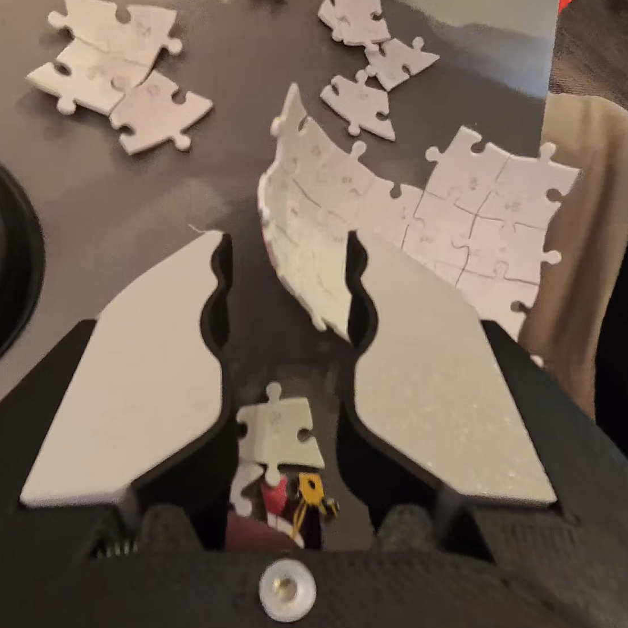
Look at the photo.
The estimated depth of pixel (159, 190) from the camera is 16.4 centimeters.
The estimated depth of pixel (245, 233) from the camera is 17.7 centimeters.
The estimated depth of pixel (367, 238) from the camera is 11.9 centimeters.
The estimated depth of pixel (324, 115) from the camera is 20.1 centimeters.
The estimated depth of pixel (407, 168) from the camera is 21.8 centimeters.
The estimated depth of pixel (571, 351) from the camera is 26.6 centimeters.
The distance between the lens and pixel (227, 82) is 18.1 centimeters.
